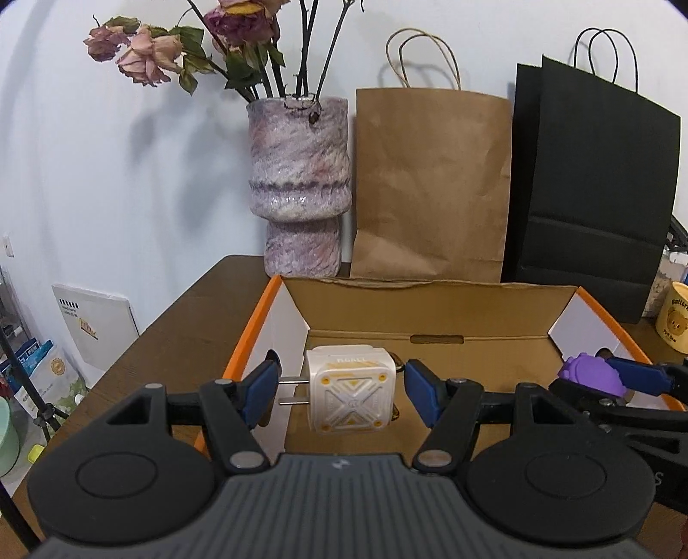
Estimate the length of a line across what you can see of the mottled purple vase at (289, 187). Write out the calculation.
Actual size: about 12.1 cm
Endpoints: (251, 188), (349, 186)
Size in pixels = sqrt((349 - 251)^2 + (188 - 186)^2) = 98 px
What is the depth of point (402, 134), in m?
0.37
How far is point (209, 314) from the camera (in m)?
0.37
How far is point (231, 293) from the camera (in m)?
0.41
